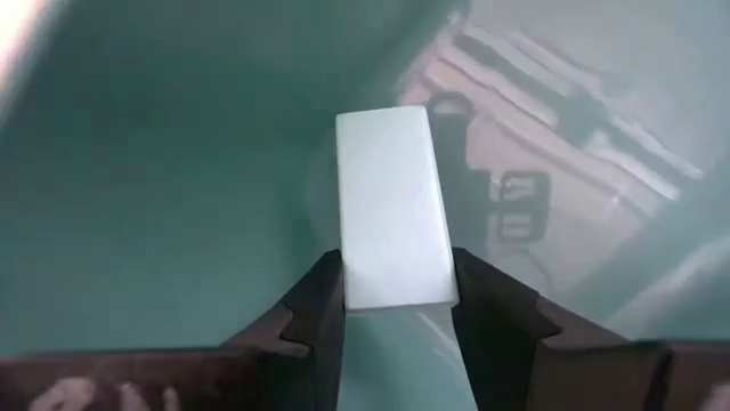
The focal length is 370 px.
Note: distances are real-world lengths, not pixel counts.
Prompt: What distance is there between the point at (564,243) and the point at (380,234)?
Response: Roughly 9.9 centimetres

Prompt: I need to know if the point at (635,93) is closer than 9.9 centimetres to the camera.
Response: No

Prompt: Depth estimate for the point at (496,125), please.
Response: Roughly 15.4 centimetres

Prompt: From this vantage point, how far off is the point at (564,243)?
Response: Roughly 15.6 centimetres

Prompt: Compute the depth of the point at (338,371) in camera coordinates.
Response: Roughly 8.7 centimetres

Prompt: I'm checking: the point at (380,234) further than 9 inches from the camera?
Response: No

